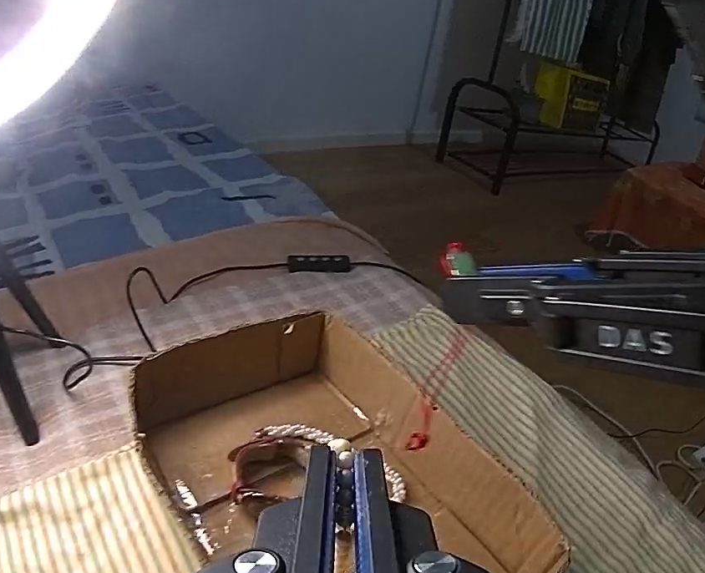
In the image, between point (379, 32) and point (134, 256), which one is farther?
point (379, 32)

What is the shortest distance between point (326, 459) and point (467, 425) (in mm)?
312

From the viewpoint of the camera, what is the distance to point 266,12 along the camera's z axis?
1573 mm

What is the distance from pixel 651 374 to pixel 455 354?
0.361 m

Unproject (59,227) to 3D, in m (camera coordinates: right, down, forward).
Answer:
(-0.391, -0.086, 0.612)

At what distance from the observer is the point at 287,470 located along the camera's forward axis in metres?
0.332

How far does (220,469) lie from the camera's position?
0.325 metres

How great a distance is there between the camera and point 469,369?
0.455 metres

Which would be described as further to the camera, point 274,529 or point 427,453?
point 427,453

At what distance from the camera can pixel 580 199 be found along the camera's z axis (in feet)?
6.664

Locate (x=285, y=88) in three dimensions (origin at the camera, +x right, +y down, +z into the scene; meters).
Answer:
(-0.240, -0.725, 1.781)

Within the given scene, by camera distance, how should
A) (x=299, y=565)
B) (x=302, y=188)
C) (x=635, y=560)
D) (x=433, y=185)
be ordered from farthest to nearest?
(x=433, y=185), (x=302, y=188), (x=635, y=560), (x=299, y=565)

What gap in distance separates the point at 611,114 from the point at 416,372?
7.737ft

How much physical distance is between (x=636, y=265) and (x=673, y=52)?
8.090ft

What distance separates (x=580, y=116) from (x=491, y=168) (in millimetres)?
523

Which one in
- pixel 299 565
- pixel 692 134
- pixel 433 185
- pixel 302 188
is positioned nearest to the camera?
pixel 299 565

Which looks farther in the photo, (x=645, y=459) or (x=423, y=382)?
(x=645, y=459)

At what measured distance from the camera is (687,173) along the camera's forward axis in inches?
62.50

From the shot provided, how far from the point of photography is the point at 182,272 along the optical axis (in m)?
0.530

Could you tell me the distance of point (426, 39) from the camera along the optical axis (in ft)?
6.525

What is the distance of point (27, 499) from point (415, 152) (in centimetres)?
205.7

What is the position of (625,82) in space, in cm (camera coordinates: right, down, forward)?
(132.1, -101.8, 212.3)

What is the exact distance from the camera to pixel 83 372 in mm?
388
